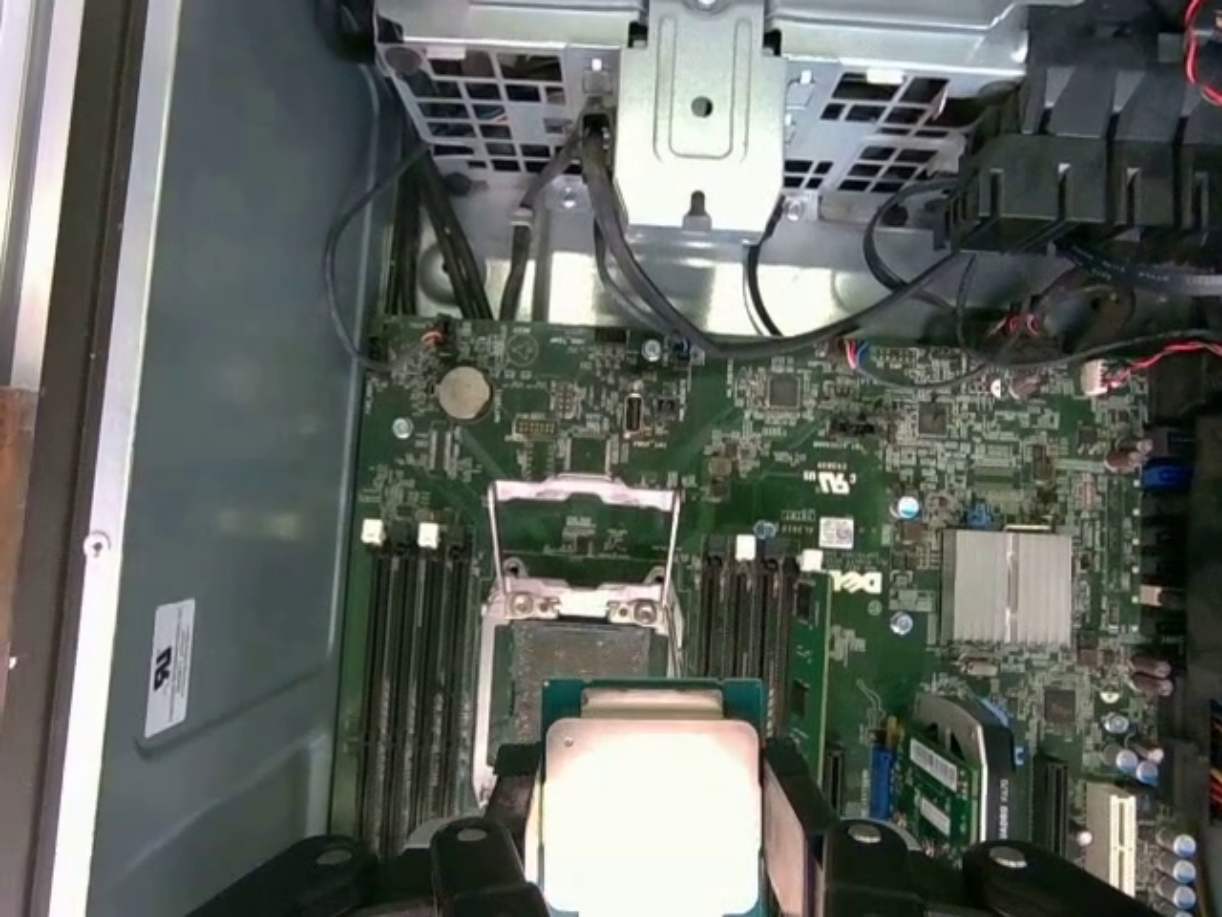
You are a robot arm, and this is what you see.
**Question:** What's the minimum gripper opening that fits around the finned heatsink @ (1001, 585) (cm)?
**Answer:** 4.6 cm

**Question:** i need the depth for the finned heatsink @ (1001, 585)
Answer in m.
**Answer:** 0.276 m

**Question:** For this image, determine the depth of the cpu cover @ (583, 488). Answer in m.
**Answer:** 0.244 m

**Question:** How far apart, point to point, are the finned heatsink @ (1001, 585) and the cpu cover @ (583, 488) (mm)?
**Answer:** 160 mm

